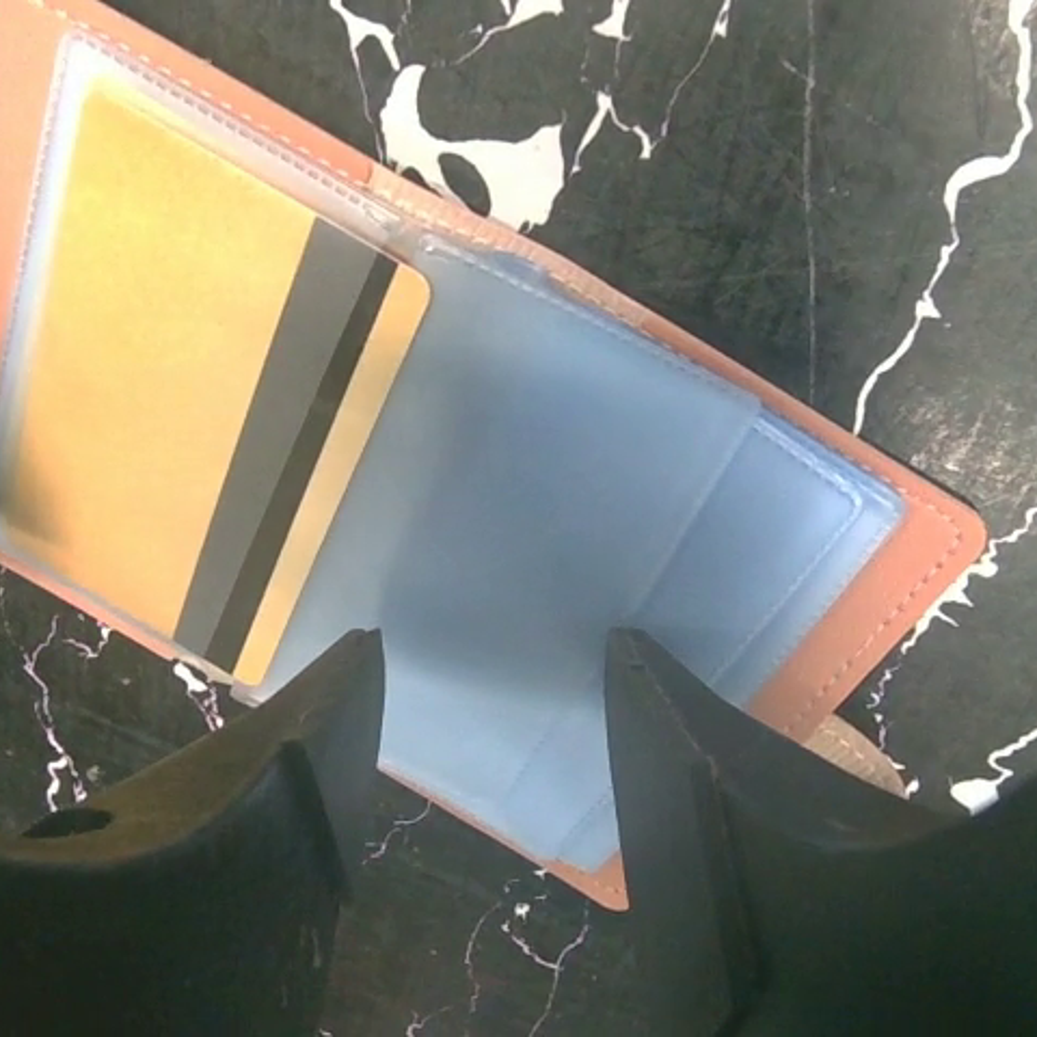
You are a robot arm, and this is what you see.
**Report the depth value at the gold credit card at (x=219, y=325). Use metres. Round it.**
0.15

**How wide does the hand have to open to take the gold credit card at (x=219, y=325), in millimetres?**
60

